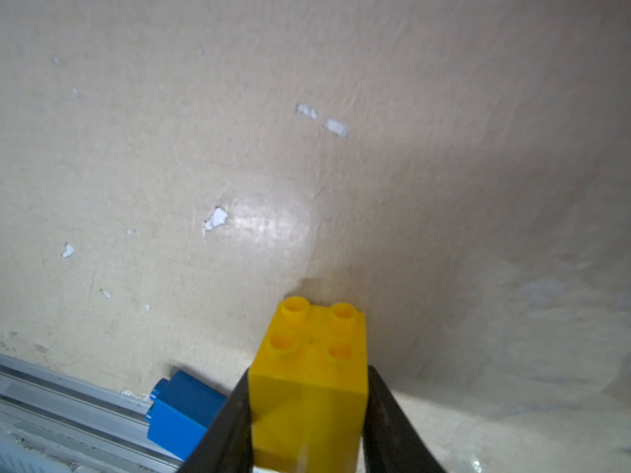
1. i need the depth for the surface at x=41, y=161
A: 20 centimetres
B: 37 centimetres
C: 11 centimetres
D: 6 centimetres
C: 11 centimetres
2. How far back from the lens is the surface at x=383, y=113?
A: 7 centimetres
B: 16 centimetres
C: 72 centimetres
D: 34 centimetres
A: 7 centimetres
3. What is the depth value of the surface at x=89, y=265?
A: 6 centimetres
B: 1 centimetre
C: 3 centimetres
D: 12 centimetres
D: 12 centimetres
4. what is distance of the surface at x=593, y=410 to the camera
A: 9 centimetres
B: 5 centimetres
A: 9 centimetres
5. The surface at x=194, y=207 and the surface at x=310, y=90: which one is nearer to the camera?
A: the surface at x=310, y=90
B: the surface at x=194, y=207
A: the surface at x=310, y=90
